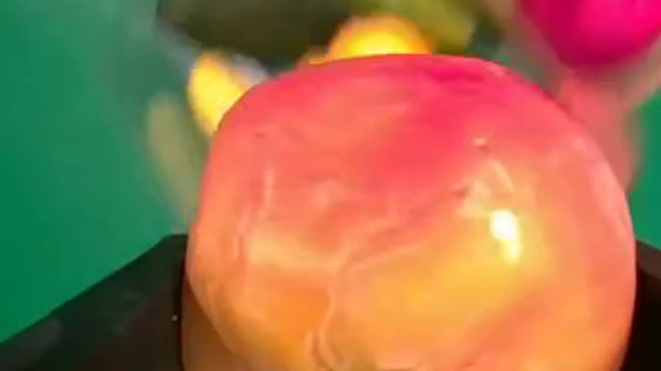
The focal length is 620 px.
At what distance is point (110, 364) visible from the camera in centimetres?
6.9

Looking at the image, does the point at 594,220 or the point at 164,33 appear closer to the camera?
the point at 594,220

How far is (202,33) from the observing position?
1.084 feet

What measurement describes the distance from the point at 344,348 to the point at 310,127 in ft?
0.095

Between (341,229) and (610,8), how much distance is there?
0.228 m

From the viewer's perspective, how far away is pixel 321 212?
0.254 ft

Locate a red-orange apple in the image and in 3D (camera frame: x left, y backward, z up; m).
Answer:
[408,260], at (-0.009, -0.074, -0.009)

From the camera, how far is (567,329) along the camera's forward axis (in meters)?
0.078

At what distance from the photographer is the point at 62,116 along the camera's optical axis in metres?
0.388

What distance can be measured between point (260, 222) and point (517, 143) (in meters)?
0.035

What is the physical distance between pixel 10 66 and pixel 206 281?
37.8 centimetres

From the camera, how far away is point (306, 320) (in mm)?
75

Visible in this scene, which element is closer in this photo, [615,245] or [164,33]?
[615,245]

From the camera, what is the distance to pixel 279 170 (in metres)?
0.082

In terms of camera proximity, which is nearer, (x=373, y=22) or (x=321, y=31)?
(x=373, y=22)

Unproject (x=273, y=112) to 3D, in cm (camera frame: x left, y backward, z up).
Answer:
(0.8, -8.7, 1.0)

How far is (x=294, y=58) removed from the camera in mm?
324

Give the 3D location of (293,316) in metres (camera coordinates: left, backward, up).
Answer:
(0.004, -0.076, -0.016)
